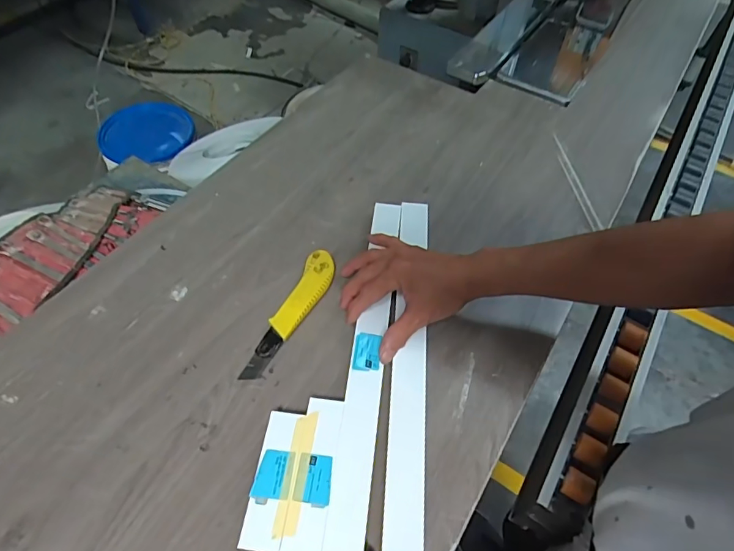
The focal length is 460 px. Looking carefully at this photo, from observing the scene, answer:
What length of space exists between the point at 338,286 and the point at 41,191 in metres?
1.922

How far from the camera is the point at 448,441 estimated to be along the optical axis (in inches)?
17.22

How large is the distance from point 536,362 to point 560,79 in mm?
977

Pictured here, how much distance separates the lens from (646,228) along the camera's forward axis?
41.0 centimetres

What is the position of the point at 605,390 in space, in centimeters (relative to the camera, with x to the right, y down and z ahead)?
(25.6, 12.3, 48.8)

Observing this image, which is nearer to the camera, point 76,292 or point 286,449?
point 286,449

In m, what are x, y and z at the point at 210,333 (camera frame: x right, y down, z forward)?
(-0.173, 0.064, 0.505)

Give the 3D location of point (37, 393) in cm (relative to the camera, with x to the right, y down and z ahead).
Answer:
(-32.8, 11.8, 45.4)

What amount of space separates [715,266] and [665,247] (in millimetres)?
38

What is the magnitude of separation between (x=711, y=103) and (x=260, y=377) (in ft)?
2.837

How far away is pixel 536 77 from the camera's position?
118.5 cm

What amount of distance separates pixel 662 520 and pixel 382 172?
503 mm

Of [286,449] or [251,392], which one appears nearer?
[286,449]

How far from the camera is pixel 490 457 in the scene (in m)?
0.435

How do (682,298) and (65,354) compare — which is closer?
(682,298)

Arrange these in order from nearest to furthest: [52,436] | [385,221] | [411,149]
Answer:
[52,436] → [385,221] → [411,149]

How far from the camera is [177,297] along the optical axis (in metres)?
0.527

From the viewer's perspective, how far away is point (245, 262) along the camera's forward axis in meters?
0.557

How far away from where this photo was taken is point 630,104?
2.526 feet

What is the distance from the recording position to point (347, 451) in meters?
0.415

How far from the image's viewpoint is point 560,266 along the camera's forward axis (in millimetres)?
423

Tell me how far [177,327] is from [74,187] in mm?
1813

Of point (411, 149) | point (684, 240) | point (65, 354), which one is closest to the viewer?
point (684, 240)
